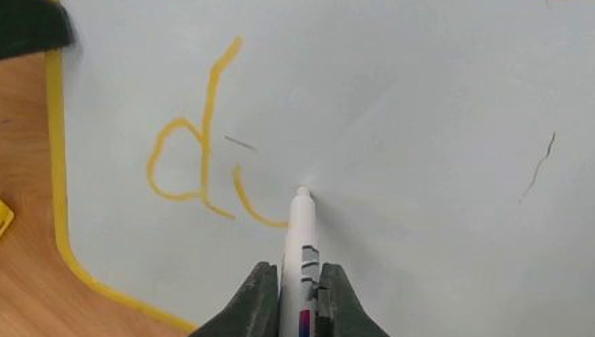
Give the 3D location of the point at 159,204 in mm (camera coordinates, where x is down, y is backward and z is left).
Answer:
(14, -220, 51)

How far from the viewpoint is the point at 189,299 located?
0.788 feet

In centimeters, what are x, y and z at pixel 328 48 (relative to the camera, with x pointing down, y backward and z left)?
(-3.3, -16.6, -0.9)

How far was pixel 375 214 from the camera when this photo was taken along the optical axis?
7.39 inches

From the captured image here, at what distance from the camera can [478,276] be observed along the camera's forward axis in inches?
7.30

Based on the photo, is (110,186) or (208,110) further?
(110,186)

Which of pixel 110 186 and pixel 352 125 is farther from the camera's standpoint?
pixel 110 186

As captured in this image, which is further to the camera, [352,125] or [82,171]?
[82,171]

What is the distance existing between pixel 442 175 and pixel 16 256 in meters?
0.23

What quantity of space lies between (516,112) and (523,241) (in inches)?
1.68

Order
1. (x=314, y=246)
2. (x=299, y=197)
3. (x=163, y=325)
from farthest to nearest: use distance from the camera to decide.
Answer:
(x=163, y=325)
(x=299, y=197)
(x=314, y=246)

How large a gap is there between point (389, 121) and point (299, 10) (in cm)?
4.0

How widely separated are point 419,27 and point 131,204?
0.422ft

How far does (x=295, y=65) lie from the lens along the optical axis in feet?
0.56

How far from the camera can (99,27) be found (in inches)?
7.38

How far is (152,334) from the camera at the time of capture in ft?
0.94

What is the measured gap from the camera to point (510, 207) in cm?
17.0

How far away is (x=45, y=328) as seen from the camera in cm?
28.9

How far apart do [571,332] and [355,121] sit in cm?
9.9

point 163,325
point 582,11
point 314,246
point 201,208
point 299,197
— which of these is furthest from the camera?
point 163,325

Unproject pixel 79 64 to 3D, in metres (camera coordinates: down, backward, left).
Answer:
(-0.034, -0.198, 0.072)

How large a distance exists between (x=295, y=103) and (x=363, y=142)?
0.02 meters

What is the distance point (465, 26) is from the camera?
0.491 ft
